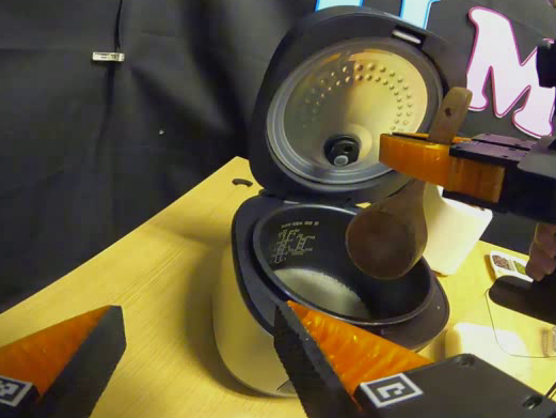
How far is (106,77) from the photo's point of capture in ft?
2.473

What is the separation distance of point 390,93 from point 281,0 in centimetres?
57.3

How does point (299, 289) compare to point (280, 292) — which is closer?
point (280, 292)

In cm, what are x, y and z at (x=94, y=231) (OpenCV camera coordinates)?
(-57.0, 9.8, 96.5)

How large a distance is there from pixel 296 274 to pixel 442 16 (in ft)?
2.438

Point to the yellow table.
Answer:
(158, 361)

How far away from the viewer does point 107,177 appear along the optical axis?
920mm

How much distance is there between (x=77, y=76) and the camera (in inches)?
25.93

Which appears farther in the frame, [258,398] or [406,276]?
[406,276]

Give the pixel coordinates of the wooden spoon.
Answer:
(391, 233)

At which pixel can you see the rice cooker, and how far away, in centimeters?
(339, 212), 41.6 centimeters

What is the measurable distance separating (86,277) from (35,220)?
0.501m

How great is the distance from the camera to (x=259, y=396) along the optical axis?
1.052 ft

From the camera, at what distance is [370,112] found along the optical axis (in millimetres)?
353

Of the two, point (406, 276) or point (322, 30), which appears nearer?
point (322, 30)

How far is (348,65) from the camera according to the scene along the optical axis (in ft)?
0.985

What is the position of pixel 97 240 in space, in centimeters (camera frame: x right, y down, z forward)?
(-57.4, 13.3, 99.5)

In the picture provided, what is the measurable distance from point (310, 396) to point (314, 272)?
35.0 cm

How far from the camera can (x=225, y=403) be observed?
30.1 centimetres

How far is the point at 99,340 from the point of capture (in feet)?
0.369
